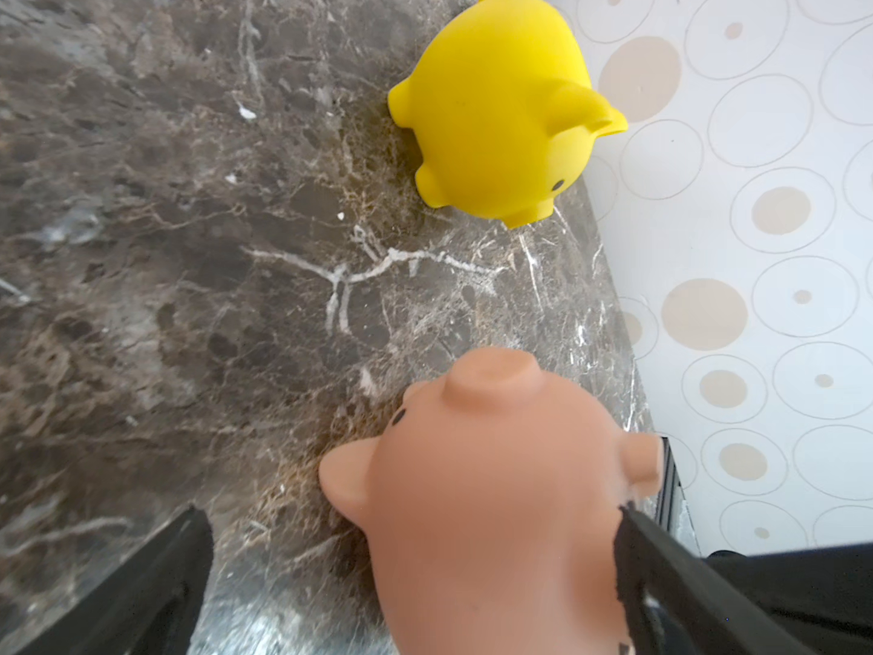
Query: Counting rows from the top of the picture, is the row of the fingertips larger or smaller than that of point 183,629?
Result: Smaller
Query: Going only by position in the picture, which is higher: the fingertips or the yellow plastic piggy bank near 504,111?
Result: The yellow plastic piggy bank near 504,111
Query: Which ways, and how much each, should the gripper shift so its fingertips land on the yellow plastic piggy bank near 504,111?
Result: 4.8 centimeters right, then 7.5 centimeters up, then 16.4 centimeters forward
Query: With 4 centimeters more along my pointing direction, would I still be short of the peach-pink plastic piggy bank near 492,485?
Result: No
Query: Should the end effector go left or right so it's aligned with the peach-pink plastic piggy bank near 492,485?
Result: Right
